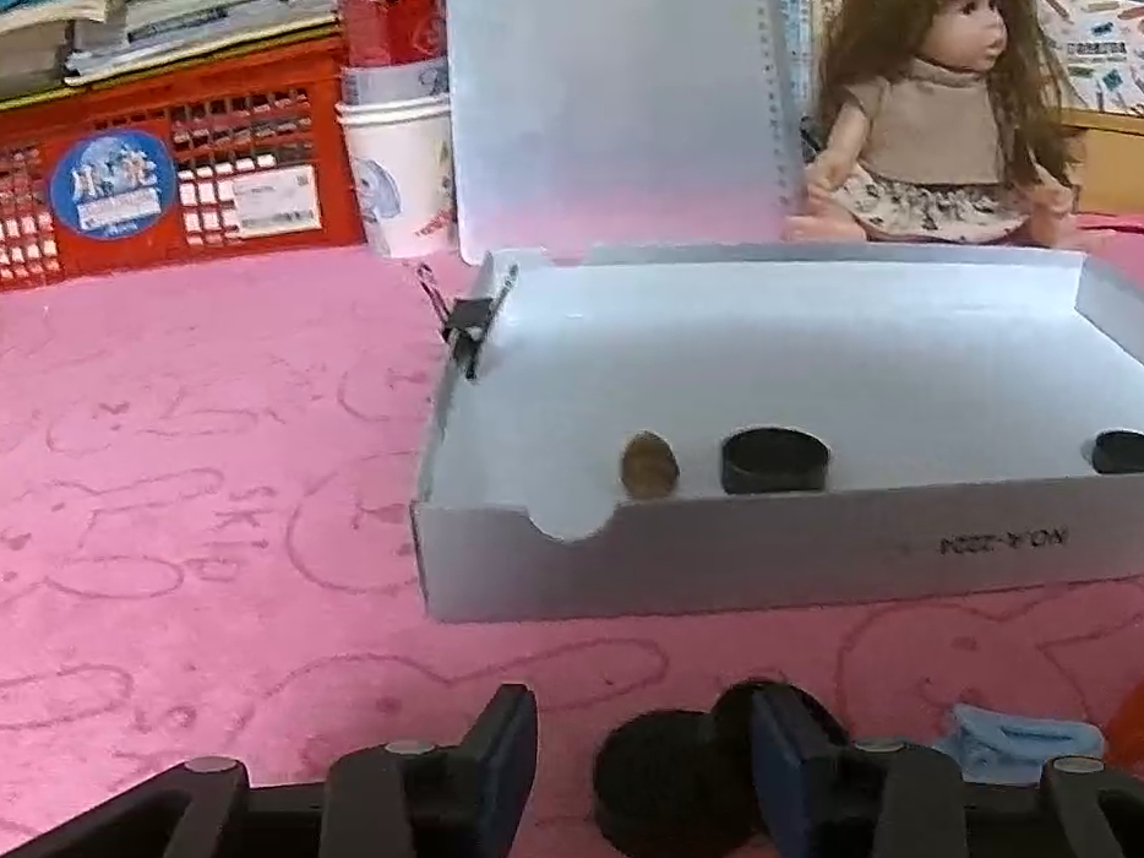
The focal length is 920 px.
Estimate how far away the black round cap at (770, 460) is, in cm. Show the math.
Actual span ~ 3.3 cm
Endpoints: (722, 460), (829, 460)
Span in the image = 829 - 722 = 107 px
Distance = focal length * actual span / span in the image = 920 * 3.3 / 107 = 28.4 cm
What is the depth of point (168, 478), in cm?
29.3
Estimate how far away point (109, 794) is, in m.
0.169
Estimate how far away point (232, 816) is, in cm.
8.2
